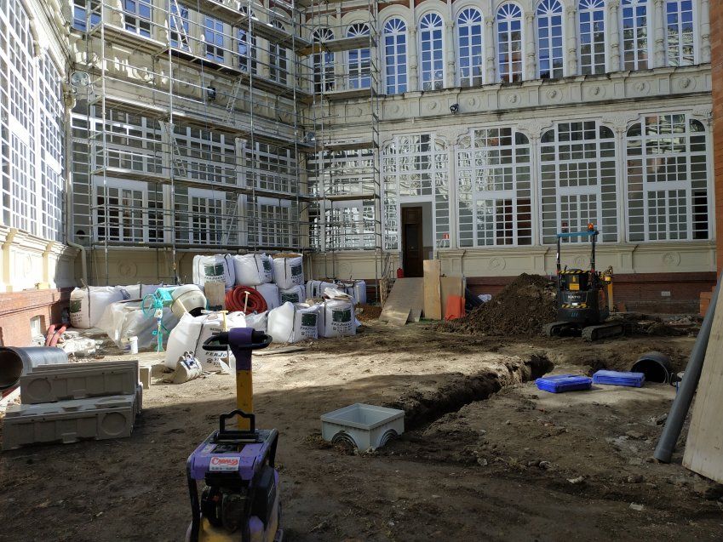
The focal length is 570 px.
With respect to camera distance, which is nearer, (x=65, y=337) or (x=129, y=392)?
(x=129, y=392)

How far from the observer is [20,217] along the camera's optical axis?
9.24 m

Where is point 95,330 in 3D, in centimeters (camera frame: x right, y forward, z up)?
(-524, 1116, -118)

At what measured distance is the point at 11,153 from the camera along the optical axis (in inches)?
347

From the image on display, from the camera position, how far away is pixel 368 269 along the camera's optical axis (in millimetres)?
19266

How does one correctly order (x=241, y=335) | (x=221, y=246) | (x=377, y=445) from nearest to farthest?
(x=241, y=335)
(x=377, y=445)
(x=221, y=246)

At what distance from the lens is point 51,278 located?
10.9 meters

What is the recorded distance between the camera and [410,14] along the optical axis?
765 inches

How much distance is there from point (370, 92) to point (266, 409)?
14.9 meters

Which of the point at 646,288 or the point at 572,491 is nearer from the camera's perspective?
the point at 572,491

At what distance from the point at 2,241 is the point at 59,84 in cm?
673

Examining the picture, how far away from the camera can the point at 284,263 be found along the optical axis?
14.9 metres

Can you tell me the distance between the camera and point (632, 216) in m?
17.8

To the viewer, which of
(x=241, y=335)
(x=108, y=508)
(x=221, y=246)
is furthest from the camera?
(x=221, y=246)

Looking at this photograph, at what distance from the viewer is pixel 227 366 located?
8516 millimetres

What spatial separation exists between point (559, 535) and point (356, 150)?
1753cm

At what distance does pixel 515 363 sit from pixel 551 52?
13.4 metres

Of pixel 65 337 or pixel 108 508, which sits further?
pixel 65 337

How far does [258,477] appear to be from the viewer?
107 inches

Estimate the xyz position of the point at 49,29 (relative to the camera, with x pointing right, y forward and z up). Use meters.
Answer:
(-6.33, 11.51, 4.92)

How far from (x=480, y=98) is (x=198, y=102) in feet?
29.6

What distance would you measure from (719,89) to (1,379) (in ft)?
38.5

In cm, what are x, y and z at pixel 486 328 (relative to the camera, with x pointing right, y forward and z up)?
(297, 1341, -137)
